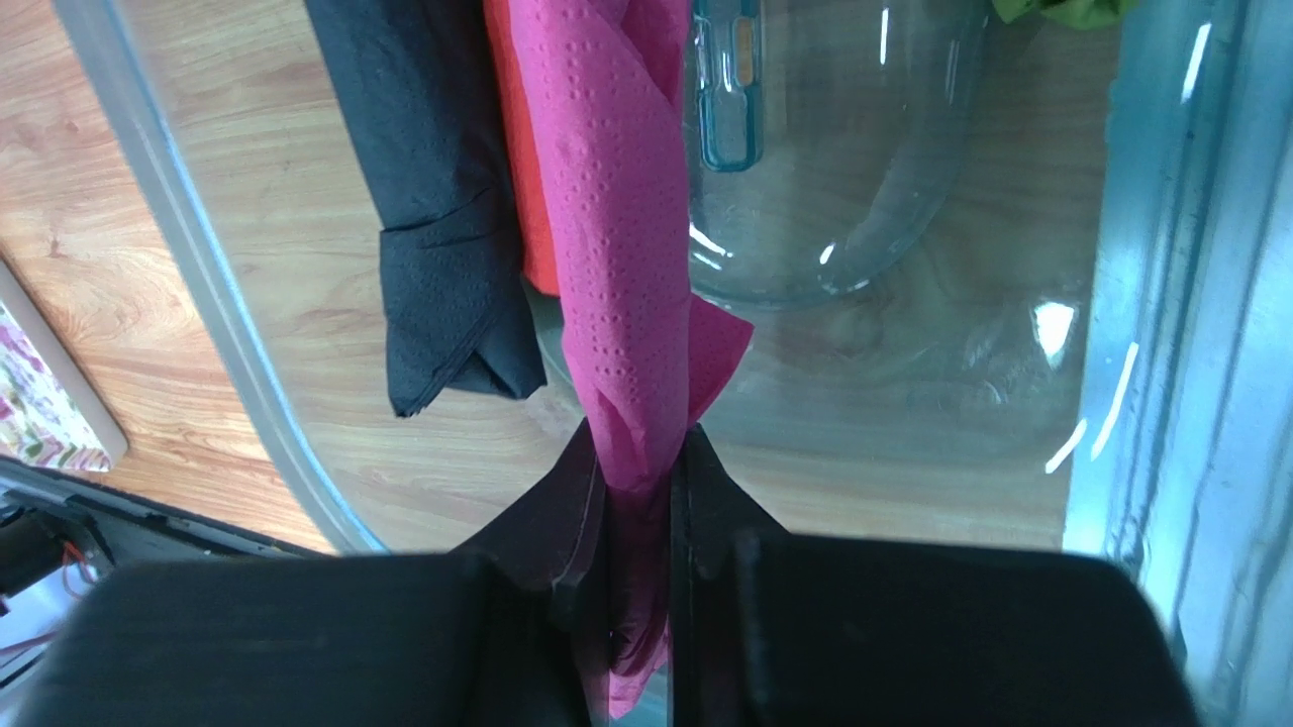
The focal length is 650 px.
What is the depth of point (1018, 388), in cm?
16.1
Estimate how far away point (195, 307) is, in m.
0.335
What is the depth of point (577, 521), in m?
0.090
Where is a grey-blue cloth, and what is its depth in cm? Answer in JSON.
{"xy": [406, 46], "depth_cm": 14.5}
